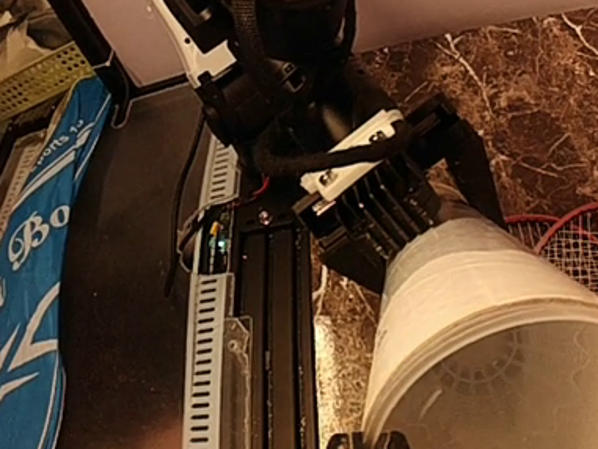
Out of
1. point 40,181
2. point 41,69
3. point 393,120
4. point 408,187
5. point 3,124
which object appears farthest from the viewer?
point 3,124

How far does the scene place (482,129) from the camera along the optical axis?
0.551 m

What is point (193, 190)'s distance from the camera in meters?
0.631

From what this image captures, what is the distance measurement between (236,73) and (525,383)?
16.09 inches

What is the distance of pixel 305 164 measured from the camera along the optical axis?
21.1 cm

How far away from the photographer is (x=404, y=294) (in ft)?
0.446

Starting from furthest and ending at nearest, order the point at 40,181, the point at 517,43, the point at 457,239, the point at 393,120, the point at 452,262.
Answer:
the point at 40,181, the point at 517,43, the point at 393,120, the point at 457,239, the point at 452,262

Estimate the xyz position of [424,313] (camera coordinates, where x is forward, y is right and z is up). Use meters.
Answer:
(0.108, 0.026, -0.018)

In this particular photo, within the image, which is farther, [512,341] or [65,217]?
[65,217]

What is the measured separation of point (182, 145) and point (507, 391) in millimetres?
606

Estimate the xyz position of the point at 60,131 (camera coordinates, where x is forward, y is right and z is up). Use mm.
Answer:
(732, -353, 130)

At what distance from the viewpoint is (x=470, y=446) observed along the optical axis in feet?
0.434

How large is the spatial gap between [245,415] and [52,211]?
1.208 ft

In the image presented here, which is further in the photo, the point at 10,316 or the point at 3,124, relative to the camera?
the point at 3,124

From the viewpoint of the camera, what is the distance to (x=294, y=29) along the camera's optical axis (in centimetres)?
22.2

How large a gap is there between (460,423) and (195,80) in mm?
427

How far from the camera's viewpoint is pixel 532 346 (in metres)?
0.139

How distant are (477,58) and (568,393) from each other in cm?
56.9

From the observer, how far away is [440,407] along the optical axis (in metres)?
0.142

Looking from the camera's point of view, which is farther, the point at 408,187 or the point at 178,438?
the point at 178,438

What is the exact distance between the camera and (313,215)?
28.6 centimetres

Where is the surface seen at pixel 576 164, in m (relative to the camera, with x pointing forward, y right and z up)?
(0.488, 0.278, 0.058)

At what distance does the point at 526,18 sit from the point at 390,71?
0.203 meters
